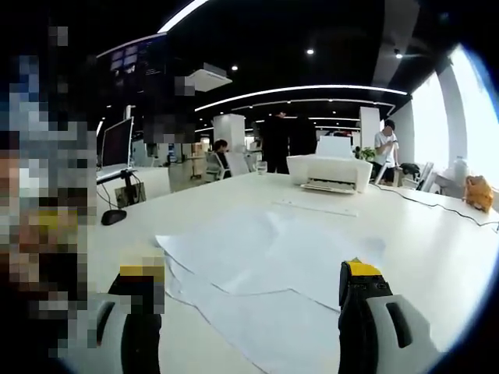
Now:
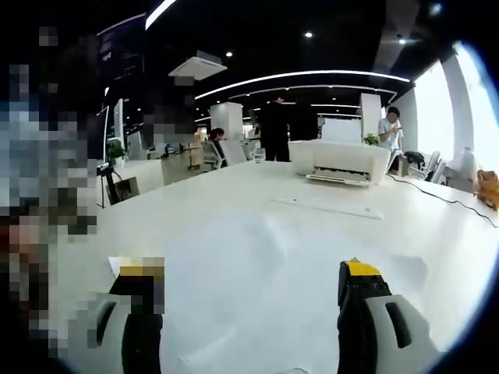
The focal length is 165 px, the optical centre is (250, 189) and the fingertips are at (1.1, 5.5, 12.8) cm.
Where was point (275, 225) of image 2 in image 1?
[273, 225]
